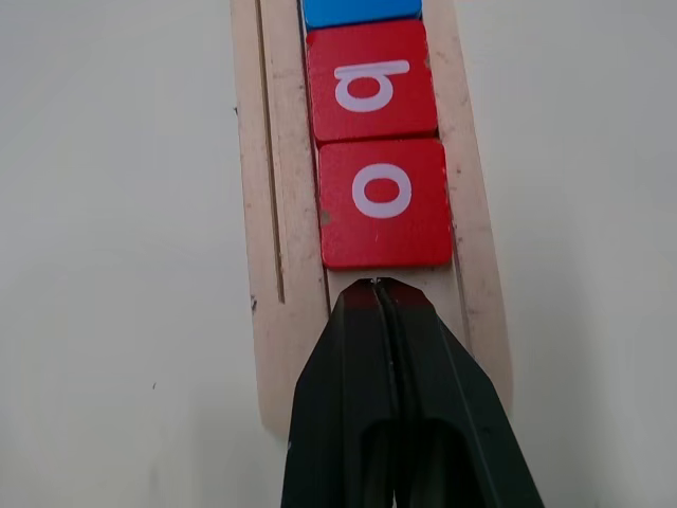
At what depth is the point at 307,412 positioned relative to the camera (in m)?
0.062

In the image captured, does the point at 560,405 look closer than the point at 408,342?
No

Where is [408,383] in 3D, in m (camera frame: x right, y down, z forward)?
(0.011, 0.020, 0.062)

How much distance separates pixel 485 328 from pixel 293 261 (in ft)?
0.164

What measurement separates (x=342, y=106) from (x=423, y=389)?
0.246 feet

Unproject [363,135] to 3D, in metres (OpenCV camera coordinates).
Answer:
(0.008, -0.030, 0.105)

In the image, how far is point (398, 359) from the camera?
0.067 m

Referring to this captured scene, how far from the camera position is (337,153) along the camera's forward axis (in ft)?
0.343

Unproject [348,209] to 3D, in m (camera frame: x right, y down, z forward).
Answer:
(0.004, -0.011, 0.102)

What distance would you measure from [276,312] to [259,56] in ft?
0.231

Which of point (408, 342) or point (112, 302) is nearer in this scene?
point (408, 342)

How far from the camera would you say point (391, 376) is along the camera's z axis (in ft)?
0.208

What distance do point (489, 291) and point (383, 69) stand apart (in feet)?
0.208

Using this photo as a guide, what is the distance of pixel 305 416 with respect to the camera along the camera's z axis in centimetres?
6.2

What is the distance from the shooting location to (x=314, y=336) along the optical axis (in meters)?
0.098

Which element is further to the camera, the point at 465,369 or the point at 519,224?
the point at 519,224

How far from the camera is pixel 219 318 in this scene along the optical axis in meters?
0.124

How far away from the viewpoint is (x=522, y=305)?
116mm

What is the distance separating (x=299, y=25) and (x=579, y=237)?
102mm

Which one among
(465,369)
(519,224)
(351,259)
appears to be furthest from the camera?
(519,224)

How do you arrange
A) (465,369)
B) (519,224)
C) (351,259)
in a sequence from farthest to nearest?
(519,224), (351,259), (465,369)

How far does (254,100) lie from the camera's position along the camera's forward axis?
0.373 ft

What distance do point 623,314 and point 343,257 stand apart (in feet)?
0.278
